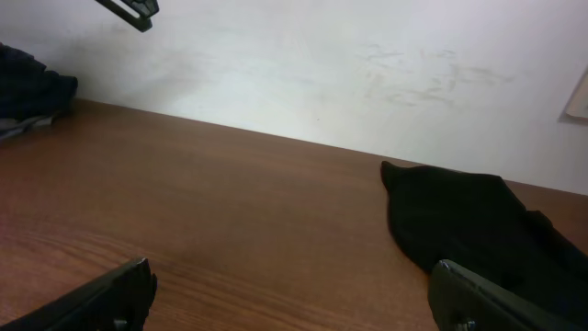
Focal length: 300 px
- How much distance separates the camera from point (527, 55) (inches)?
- 18.6 inches
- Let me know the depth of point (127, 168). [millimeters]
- 477 millimeters
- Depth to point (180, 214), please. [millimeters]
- 389 millimeters
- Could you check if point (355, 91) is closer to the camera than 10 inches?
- Nope
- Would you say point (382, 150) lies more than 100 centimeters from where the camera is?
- Nope
